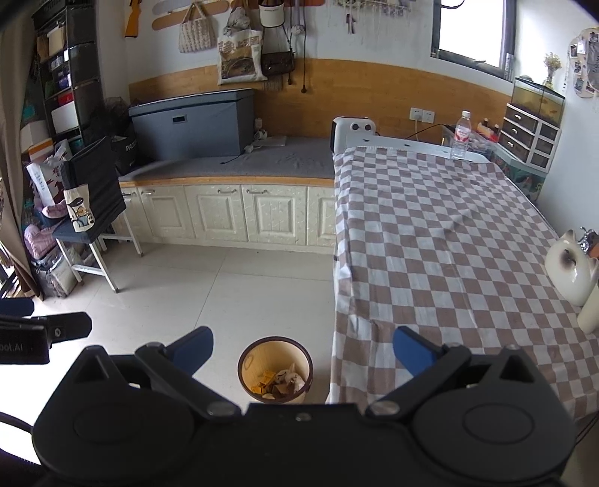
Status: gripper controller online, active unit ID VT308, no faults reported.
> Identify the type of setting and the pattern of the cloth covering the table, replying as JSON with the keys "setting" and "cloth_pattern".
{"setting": "indoor room", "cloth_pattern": "checkered"}
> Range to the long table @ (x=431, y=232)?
I'd estimate 0.58 metres.
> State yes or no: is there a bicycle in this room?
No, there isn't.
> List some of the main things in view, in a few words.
Table, chair, waste bin, plastic bottle, hanging bags, cabinets, window
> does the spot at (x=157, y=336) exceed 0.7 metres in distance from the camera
Yes.
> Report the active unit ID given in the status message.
VT308
